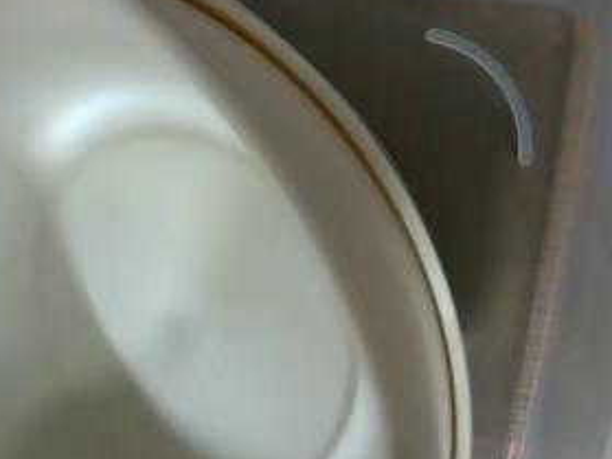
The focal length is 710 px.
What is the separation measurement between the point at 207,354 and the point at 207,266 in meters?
0.024

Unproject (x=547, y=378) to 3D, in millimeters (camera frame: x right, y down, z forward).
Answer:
(63, 39, 180)

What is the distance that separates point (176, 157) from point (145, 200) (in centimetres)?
1.5

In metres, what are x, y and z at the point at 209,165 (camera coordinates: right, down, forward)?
(-0.023, -0.015, 0.178)

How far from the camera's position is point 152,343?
0.194m

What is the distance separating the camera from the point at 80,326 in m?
0.196

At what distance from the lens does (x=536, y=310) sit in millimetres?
177

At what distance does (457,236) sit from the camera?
179 mm

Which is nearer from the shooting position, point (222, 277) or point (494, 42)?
point (494, 42)

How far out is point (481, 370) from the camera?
0.608 ft

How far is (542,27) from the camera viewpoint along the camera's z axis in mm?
161

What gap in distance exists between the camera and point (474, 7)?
164 mm

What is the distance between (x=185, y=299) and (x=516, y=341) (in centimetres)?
8.7

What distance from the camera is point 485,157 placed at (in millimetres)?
172

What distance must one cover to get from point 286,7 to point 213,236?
0.194 ft

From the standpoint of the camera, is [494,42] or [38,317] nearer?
[494,42]

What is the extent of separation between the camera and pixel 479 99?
169mm

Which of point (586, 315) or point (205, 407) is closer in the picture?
point (586, 315)

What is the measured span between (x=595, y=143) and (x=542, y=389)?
6.5 cm

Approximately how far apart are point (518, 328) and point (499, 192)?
1.42 inches

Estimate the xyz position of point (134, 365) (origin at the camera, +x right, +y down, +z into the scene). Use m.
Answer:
(-0.046, 0.037, 0.196)
